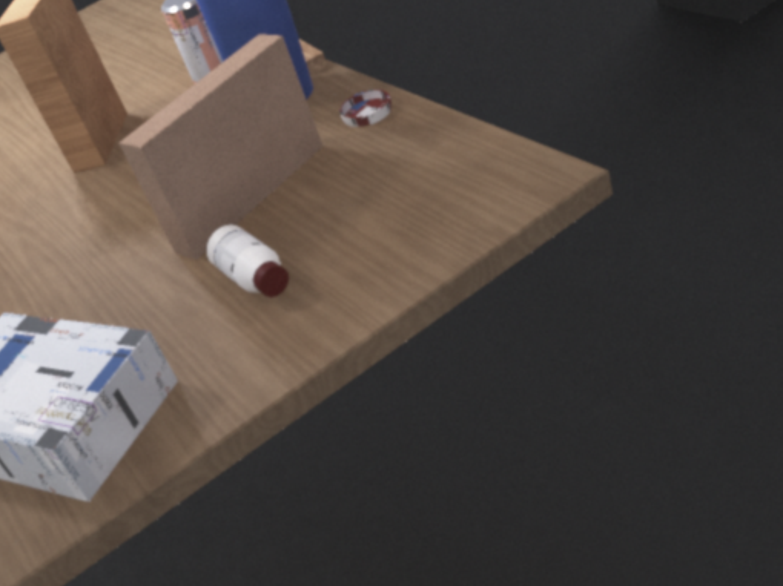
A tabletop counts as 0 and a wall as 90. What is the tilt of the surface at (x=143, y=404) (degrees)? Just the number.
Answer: 90
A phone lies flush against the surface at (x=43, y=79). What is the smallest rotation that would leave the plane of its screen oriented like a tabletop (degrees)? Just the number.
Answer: 90
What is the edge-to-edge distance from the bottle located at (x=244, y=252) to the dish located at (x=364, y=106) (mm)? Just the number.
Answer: 218
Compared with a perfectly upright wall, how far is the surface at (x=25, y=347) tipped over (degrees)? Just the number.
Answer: 90
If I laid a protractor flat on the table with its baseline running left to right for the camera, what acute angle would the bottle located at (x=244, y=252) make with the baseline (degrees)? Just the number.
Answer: 53
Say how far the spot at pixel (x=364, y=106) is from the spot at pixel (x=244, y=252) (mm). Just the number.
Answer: 311
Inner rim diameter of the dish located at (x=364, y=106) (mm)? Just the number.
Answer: 53
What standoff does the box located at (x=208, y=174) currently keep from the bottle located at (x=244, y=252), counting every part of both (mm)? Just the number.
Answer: 44
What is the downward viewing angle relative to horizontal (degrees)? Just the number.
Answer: 38
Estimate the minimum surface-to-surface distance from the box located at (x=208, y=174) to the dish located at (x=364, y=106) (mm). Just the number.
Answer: 41
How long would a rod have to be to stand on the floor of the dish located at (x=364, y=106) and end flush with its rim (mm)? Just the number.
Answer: 10
